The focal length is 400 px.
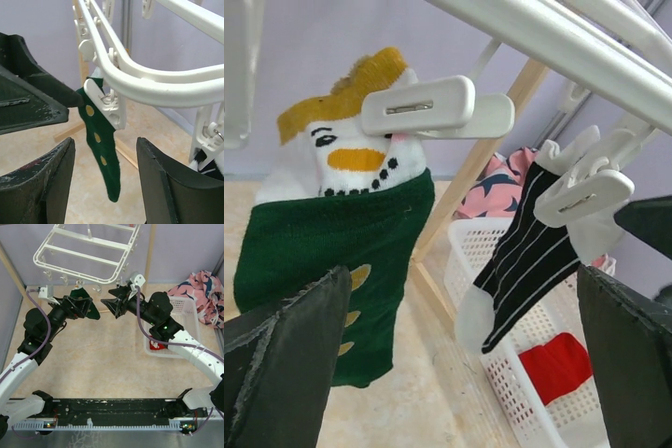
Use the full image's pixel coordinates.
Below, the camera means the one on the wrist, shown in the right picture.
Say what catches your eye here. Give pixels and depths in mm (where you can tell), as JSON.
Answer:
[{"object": "red sock", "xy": [555, 365], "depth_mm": 599}, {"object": "white basket", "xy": [480, 253]}, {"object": "black striped sock", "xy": [528, 263]}, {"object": "dark green sock", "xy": [332, 234], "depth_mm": 142}]

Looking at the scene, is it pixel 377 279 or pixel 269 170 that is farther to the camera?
pixel 269 170

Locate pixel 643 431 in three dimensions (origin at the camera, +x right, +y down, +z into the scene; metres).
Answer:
(0.046, 0.049, 0.093)

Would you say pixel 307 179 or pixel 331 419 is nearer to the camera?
pixel 307 179

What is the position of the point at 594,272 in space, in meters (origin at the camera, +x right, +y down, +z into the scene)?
(0.049, 0.017, 0.134)

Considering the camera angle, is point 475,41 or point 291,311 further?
point 475,41

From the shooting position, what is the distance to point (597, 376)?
0.124 m

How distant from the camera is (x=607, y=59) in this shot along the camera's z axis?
0.377ft

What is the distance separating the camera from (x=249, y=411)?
0.081 metres

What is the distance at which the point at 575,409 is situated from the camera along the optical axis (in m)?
0.576

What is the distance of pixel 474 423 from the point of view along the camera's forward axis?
51.0 cm

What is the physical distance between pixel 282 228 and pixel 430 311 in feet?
1.572

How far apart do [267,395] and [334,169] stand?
7.2cm

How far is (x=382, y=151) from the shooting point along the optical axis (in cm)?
13.6

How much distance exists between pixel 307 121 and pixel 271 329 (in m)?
0.073

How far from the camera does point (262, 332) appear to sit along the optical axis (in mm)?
88

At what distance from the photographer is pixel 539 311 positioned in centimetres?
70.4

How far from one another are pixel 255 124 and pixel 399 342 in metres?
0.370
